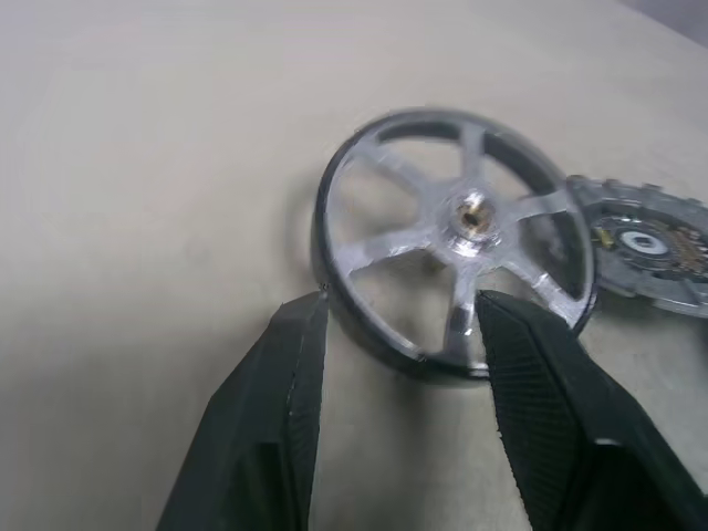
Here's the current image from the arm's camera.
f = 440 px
Hey, which is nearer the camera, pixel x=394, y=306 or pixel x=687, y=262?
pixel x=394, y=306
please estimate depth for pixel x=156, y=260
In centimetres, please.
12.4
Compare the depth of pixel x=539, y=314 and pixel x=429, y=290. Which is farther?
pixel x=429, y=290
If you stretched a string from pixel x=394, y=306 straight to pixel x=156, y=260, how long would it be, in centimetres?
7.0
Distance of pixel x=239, y=260 from the lens, in centimetres?
13.1
is the camera less than 5.9 cm away from pixel x=435, y=314
Nope
